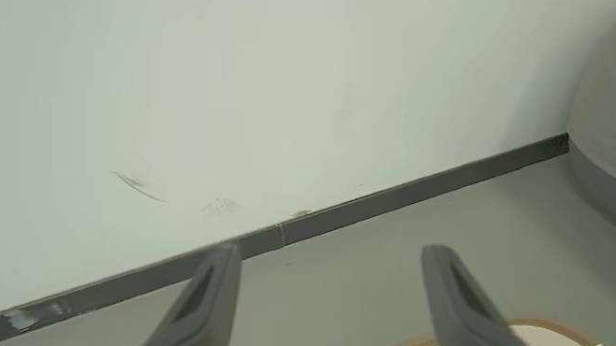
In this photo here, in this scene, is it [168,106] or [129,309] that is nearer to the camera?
[168,106]

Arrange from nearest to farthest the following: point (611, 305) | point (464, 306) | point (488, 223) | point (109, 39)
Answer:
1. point (464, 306)
2. point (109, 39)
3. point (611, 305)
4. point (488, 223)

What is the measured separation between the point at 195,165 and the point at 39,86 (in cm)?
17.1

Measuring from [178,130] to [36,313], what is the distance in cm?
30.8

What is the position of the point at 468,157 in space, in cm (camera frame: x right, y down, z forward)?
(24.7, -2.2, 68.5)

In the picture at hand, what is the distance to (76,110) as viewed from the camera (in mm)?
453

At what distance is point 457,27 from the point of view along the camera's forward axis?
21.15 inches

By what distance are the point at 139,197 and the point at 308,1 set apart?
28.8cm

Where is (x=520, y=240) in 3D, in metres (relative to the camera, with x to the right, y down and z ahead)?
(0.299, 0.097, 0.617)

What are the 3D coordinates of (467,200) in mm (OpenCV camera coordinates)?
(247, 44, 688)

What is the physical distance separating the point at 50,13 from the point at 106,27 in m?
0.044

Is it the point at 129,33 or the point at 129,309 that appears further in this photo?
the point at 129,309

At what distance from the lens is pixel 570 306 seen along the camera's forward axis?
0.531 meters

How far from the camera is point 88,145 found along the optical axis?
1.567 ft

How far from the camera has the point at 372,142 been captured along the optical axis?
601mm

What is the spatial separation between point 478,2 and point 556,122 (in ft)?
0.960

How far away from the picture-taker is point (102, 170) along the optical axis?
0.498 meters

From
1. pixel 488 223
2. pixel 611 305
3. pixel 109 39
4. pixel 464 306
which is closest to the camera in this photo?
pixel 464 306

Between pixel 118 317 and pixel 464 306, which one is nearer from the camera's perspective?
pixel 464 306

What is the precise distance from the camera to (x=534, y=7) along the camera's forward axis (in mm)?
556

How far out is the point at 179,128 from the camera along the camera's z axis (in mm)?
499

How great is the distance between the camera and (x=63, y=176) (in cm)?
48.8

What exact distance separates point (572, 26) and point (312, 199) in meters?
0.424
